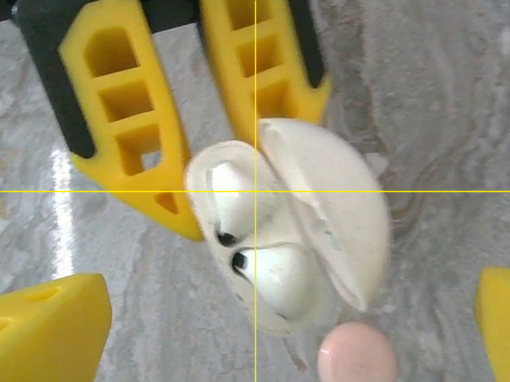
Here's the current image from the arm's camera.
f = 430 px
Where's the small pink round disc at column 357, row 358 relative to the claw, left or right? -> Confirmed: right.
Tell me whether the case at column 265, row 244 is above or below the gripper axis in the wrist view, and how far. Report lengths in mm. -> 7 mm up.
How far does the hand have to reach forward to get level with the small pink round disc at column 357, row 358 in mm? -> The small pink round disc at column 357, row 358 is 106 mm ahead.
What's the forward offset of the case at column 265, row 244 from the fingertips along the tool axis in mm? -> Something like 7 mm.
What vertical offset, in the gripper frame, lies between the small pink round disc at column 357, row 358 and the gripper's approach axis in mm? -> That's 167 mm down, gripper frame.
